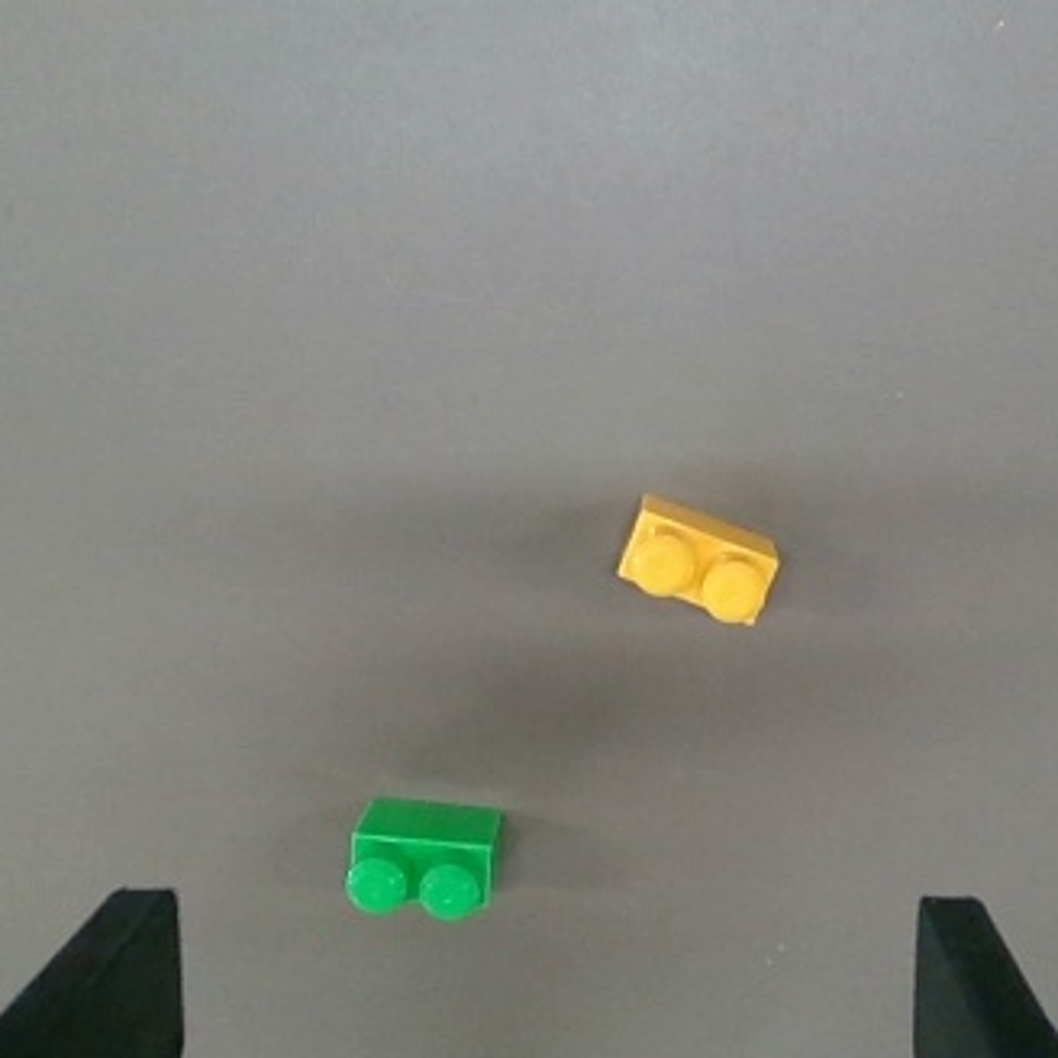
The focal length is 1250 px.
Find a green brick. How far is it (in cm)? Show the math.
Position in the image: (427, 853)
Opposite edges: (348, 852), (499, 867)
Apparent size = sqrt((499 - 348)**2 + (867 - 852)**2) = 152 px
True size ~ 6.7 cm
Depth = focal length * true size / apparent size = 1250 * 6.7 / 152 = 55.1 cm
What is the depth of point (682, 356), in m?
0.547
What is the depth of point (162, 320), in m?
0.546
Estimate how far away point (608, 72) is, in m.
0.527
